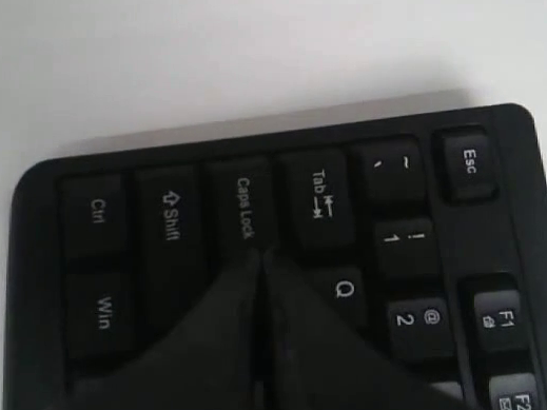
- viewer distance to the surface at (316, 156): 133 mm
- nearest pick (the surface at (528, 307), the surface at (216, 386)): the surface at (216, 386)
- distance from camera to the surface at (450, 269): 131 mm
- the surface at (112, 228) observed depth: 130 mm
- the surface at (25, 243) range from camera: 134 mm
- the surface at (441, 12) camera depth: 155 mm
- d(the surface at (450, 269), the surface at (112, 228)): 84 mm
